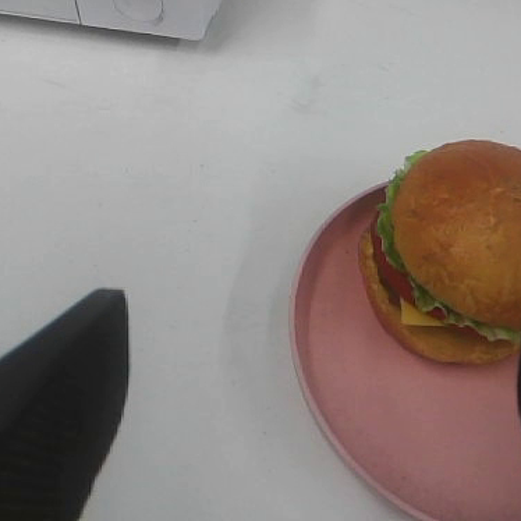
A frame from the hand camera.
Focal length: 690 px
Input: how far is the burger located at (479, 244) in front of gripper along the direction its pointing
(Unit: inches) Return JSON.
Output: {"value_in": 7.1}
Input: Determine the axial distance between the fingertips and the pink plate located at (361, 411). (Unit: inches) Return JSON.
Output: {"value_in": 7.0}
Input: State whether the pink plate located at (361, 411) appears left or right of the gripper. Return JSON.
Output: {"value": "right"}
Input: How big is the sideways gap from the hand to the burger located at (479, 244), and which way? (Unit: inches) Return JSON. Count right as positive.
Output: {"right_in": 2.8}
